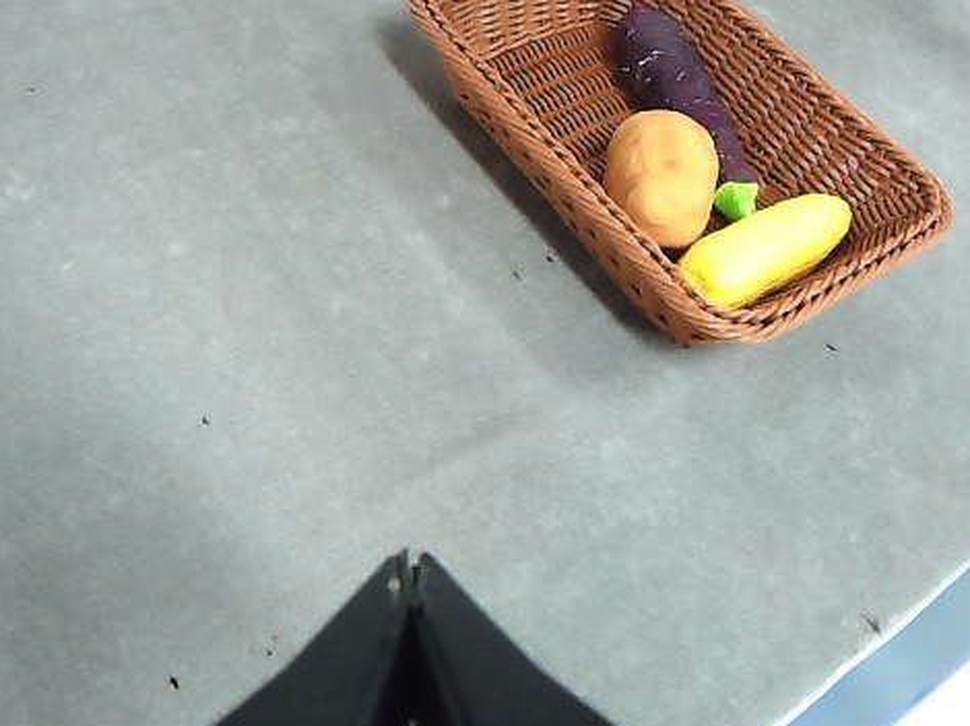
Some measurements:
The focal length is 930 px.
Placing a thin print of this photo face down on a lightbox and looking down through the paper, which side would the purple eggplant appear on: right or left? -> left
If the right half of the photo were blacked out, could you still see the purple eggplant? -> no
Is the arm less likely to bump nearby things while moving the yellow corn than while moving the brown wicker basket at (560,73)? -> yes
If the yellow corn swapped spots with whatever lies at the centre of the frame, would the yellow corn head left or right? -> left
After a quarter turn to the right, which edge would the orange-brown potato be closer to, the top or bottom? -> bottom
